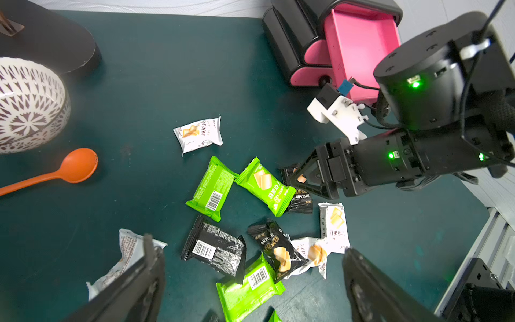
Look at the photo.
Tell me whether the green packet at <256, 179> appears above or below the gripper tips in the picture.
The green packet at <256, 179> appears above the gripper tips in the picture.
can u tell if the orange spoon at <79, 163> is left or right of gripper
Easy: left.
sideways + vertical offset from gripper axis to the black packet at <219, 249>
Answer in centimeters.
The gripper should go 4.4cm to the left and 11.0cm down.
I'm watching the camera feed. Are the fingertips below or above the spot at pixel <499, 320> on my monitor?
The fingertips appear above the spot at pixel <499, 320> in the frame.
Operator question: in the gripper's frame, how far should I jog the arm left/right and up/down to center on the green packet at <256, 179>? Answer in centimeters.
Move 0.3cm to the right and 7.1cm down.
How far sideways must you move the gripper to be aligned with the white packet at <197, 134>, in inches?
My estimate is 3.5in to the left.
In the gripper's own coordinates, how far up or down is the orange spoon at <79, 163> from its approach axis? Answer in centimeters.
It's 2.1cm down in the gripper's frame.
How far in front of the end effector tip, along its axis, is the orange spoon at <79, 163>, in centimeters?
Estimated 13.2cm.
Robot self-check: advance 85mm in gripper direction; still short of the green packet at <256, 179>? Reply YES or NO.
YES
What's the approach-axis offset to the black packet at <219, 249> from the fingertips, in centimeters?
That'd be 8.8cm.
